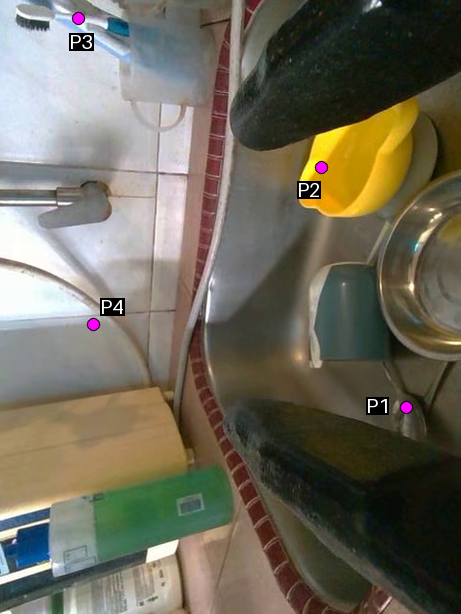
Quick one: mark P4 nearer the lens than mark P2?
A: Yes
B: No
B: No
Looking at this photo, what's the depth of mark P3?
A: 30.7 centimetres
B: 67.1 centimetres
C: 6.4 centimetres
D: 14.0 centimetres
A: 30.7 centimetres
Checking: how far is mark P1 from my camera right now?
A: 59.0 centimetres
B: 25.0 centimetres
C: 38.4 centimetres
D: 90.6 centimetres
C: 38.4 centimetres
